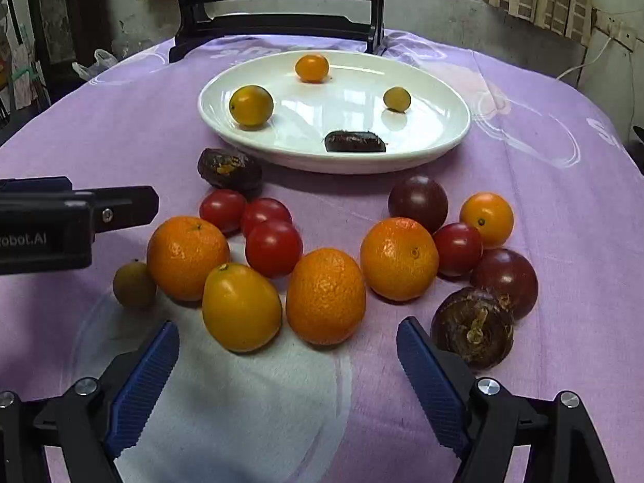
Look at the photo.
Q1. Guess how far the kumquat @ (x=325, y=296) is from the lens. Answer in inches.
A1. 5.1 inches

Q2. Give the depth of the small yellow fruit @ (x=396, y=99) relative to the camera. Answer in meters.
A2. 0.282 meters

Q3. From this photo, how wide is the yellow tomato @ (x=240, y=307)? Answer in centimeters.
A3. 4.1 centimeters

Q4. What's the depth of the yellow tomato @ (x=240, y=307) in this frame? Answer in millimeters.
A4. 133 millimeters

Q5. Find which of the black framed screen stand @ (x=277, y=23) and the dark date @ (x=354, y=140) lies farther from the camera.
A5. the black framed screen stand

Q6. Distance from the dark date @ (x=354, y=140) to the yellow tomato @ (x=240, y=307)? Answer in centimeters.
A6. 13.4 centimeters

